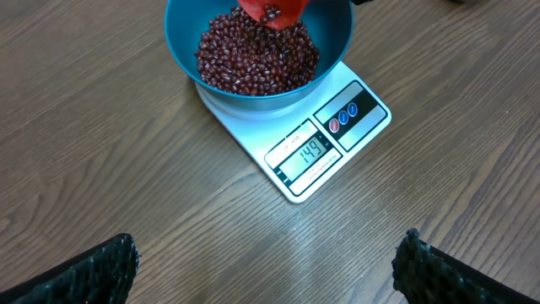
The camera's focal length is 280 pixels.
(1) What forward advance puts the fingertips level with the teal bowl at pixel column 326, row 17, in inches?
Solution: 9.6 in forward.
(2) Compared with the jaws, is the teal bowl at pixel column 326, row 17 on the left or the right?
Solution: For the teal bowl at pixel column 326, row 17, it's right.
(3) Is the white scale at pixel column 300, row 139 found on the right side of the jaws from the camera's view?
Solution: yes
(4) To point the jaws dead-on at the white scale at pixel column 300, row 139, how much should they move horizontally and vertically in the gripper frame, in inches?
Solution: Move 1.3 in right and 1.7 in down.
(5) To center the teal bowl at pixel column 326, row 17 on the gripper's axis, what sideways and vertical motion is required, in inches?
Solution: It's 2.3 in right and 2.9 in up in the gripper's frame.
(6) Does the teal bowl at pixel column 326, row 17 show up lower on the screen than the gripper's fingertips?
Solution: No.
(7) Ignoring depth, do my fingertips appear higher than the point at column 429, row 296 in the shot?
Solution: Yes.
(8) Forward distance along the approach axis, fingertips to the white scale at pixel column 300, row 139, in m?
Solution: 0.199 m more.
